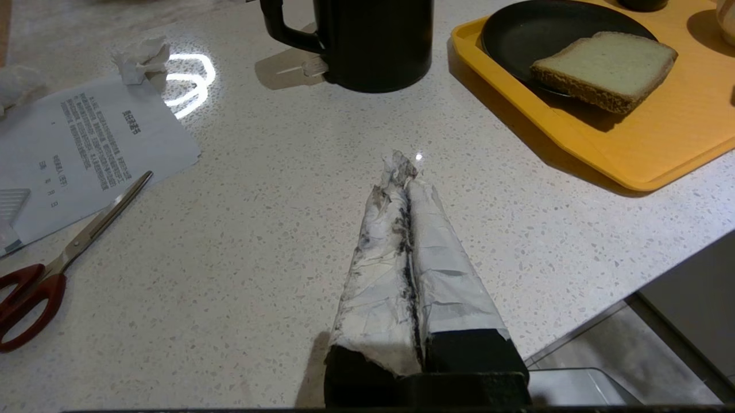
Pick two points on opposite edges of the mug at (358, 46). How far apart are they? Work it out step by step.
Physical span ≈ 15.9 cm
Opposite edges: (291, 46), (431, 46)
Span in pixels = 431 - 291 = 140 px
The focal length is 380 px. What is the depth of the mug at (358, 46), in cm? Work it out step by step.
Depth = focal length * physical span / span in pixels = 380 * 15.9 / 140 = 43.2 cm
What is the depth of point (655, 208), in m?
0.328
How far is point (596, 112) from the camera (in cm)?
40.6
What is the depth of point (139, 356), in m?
0.284
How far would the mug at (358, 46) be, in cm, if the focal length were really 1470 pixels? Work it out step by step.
Depth = focal length * physical span / span in pixels = 1470 * 15.9 / 140 = 166.9 cm
